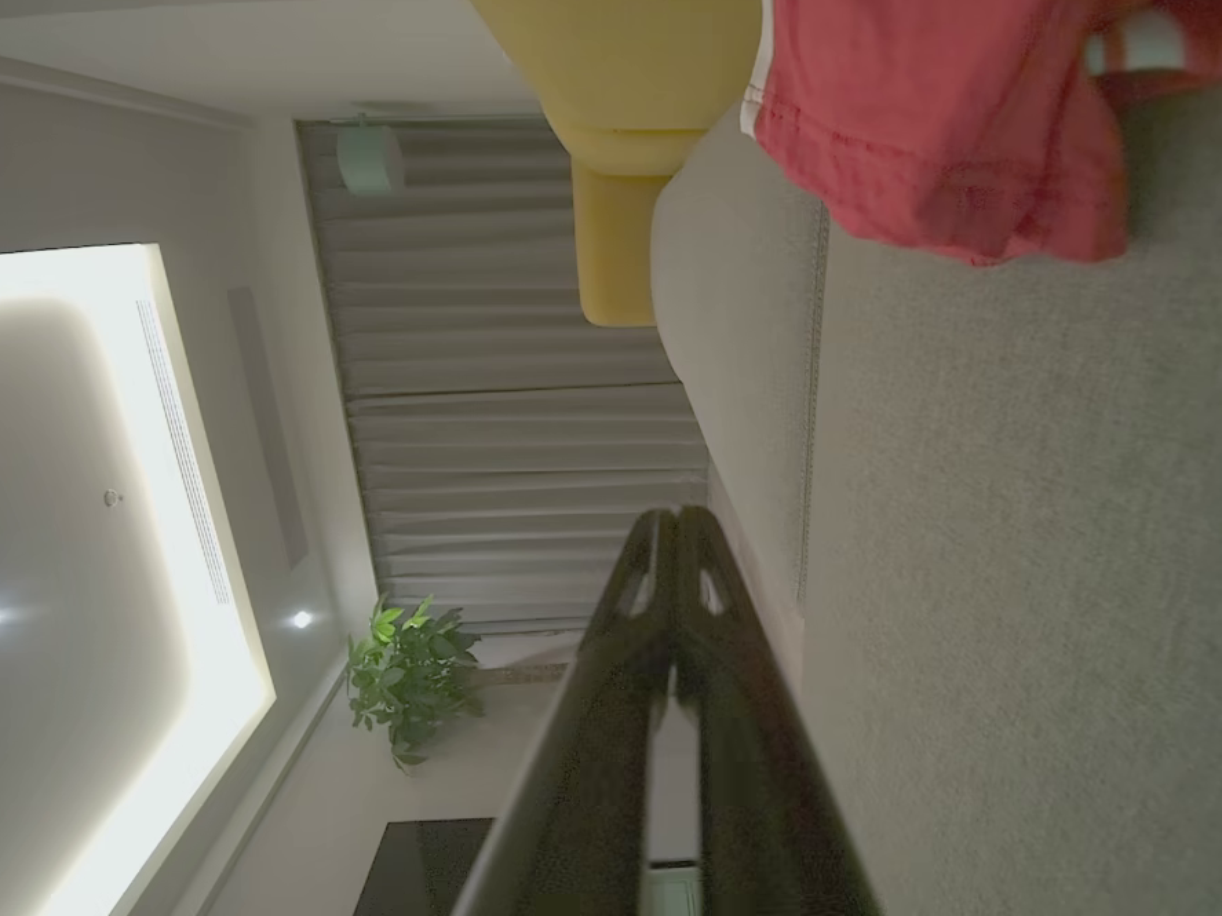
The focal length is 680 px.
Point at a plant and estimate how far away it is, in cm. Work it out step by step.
Location: (413, 663)
Edge pixels: (350, 687), (469, 680)
Apparent size = sqrt((469 - 350)^2 + (687 - 680)^2) = 119 px
True size: about 60.2 cm
Distance from the camera = focal length * true size / apparent size = 680 * 60.2 / 119 = 344.0 cm
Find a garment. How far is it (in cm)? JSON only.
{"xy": [927, 108], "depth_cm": 14.5}
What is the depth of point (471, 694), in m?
3.708
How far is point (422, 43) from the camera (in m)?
1.959
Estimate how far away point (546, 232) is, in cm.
358.3
